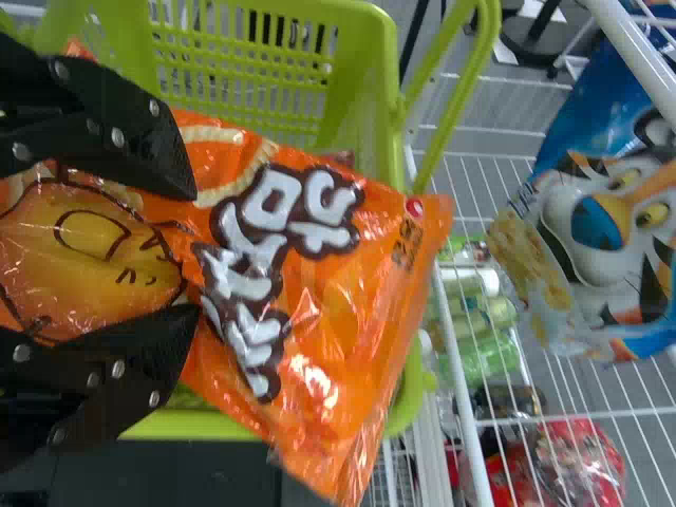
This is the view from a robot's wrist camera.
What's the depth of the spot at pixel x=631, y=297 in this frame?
33.1 cm
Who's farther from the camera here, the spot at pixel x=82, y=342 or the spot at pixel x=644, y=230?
the spot at pixel x=644, y=230
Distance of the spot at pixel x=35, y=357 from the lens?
10.2 cm
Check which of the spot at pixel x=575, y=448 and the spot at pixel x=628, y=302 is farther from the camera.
the spot at pixel x=575, y=448
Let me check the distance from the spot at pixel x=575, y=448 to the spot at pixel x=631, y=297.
19.5 cm
